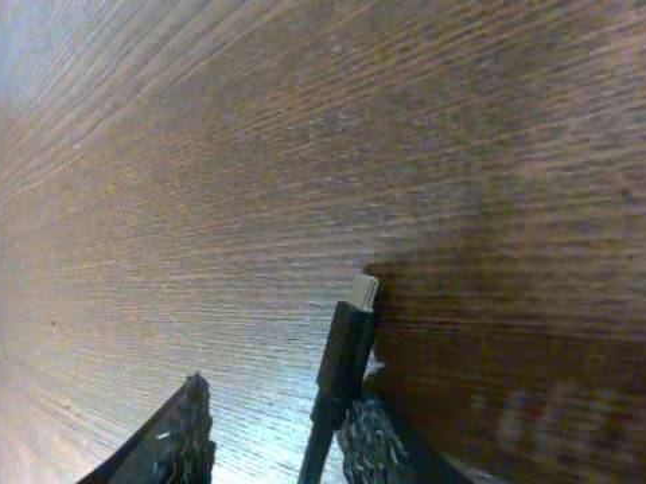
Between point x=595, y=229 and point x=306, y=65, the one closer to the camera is point x=595, y=229.
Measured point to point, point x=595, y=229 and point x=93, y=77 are 195 millimetres apart.
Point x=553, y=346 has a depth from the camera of 73 millimetres.
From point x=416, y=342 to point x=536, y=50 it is 56 millimetres.
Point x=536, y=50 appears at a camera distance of 70 millimetres.
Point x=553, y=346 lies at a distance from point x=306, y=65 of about 76 millimetres.
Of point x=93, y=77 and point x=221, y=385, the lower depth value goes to point x=221, y=385.
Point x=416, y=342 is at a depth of 90 millimetres.
